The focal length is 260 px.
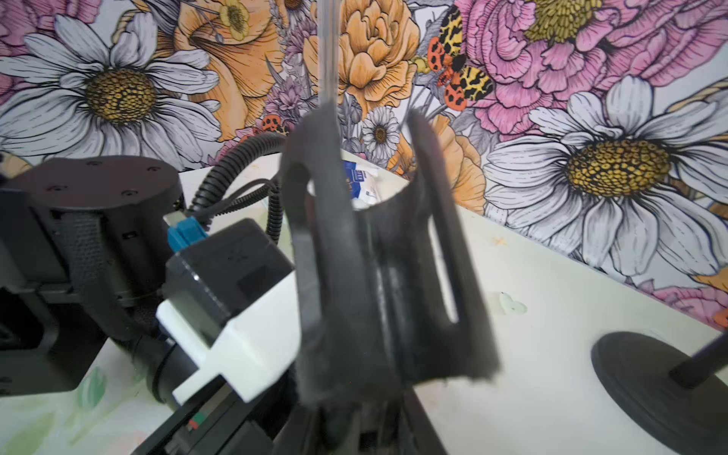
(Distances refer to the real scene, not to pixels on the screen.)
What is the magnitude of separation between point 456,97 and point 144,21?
0.548 metres

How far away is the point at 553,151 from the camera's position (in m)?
0.406

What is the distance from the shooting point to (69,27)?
0.373 m

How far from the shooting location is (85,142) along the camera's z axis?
430 millimetres

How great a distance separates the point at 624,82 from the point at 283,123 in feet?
2.104

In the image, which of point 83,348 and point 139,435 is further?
point 139,435

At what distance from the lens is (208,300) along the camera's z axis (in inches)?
2.79

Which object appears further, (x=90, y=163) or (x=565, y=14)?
(x=565, y=14)

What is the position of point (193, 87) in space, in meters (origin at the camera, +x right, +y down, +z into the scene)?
(-0.322, -0.277, 0.500)

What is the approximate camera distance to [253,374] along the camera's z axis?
7.4 cm

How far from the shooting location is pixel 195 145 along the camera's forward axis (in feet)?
1.786

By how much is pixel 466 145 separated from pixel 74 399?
600 mm

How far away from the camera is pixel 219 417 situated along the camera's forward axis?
0.112 metres

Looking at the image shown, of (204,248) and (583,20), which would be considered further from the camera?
(583,20)

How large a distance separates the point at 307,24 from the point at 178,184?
2.087 ft

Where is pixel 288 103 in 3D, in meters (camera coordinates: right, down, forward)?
(-0.176, -0.321, 0.651)

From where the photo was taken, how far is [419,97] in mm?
532

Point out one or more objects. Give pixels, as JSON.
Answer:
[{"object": "black U-shaped microphone clip", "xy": [377, 251]}]
